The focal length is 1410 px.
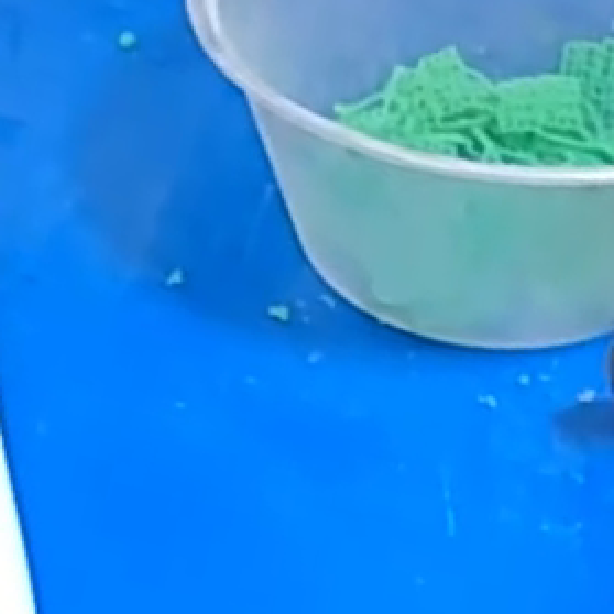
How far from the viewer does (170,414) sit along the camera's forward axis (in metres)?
0.357

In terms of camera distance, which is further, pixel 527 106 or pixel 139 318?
pixel 527 106

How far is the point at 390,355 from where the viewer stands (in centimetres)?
37.7

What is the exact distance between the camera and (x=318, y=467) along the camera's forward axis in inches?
13.71

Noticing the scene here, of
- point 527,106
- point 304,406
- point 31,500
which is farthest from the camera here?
point 527,106

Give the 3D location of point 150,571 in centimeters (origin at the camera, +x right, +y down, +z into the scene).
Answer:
(-3.6, 6.0, 32.0)

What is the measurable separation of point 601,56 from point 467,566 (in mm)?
188

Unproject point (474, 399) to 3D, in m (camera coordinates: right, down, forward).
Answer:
(0.043, 0.024, 0.364)

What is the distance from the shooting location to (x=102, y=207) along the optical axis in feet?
1.386

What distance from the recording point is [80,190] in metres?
0.428

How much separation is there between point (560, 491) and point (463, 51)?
16.9 cm

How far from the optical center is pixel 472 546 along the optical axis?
0.329 meters

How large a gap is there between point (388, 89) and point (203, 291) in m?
0.093

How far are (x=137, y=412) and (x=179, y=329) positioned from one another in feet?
0.111

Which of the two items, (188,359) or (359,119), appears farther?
(359,119)

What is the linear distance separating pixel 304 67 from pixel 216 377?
10.7cm

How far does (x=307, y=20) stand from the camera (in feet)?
1.387

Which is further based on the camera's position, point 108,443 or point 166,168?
point 166,168

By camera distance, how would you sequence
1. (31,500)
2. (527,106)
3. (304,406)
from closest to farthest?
(31,500) → (304,406) → (527,106)

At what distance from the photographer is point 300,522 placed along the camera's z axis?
33.6 centimetres

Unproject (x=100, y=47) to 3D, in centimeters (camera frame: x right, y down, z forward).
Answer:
(-6.9, -8.6, 48.4)

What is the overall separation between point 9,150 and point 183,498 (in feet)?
0.499
